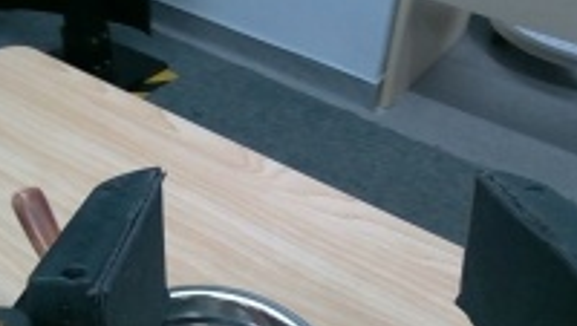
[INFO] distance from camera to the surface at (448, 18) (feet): 6.0
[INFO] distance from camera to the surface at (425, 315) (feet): 1.2
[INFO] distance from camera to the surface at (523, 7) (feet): 4.5
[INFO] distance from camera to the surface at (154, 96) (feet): 5.3
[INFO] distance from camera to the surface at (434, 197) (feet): 4.6
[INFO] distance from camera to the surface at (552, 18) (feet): 4.4
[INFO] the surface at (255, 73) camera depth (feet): 5.8
